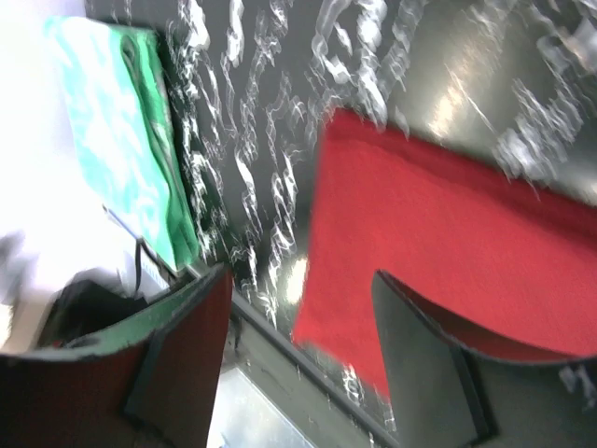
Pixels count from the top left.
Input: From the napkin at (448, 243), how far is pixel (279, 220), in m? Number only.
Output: 0.172
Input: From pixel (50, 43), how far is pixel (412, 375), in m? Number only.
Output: 0.591
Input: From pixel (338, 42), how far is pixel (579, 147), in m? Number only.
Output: 0.157
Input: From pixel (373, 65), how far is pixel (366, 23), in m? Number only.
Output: 0.025
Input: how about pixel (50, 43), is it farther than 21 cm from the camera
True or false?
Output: true
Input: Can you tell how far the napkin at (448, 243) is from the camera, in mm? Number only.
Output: 240
